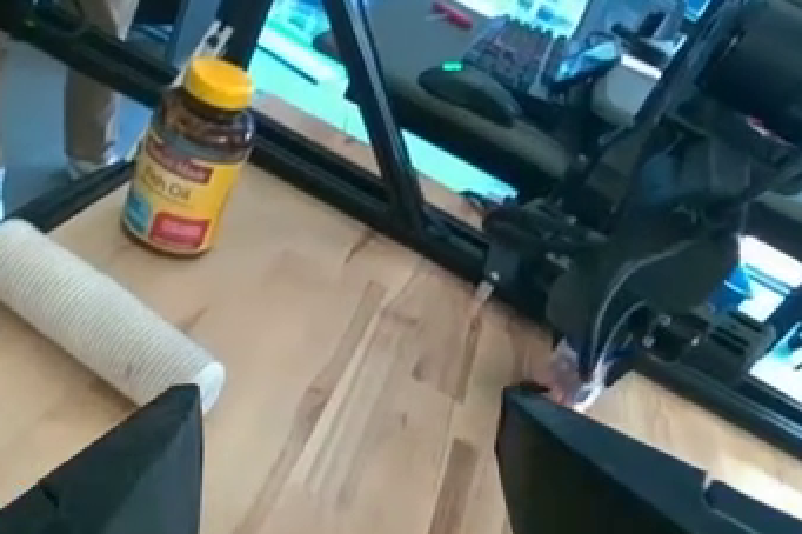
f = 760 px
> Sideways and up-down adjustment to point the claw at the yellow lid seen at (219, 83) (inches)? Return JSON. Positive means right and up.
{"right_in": -2.3, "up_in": 0.1}
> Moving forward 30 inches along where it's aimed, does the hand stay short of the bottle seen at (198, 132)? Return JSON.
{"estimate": false}
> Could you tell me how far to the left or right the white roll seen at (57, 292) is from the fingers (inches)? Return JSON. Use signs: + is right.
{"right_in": -5.6}
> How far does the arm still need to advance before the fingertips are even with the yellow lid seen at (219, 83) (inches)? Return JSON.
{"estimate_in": 17.0}
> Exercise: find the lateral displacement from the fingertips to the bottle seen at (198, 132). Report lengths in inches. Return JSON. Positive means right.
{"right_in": -2.9}
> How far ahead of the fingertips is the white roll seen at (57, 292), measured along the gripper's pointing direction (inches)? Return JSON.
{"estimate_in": 12.1}
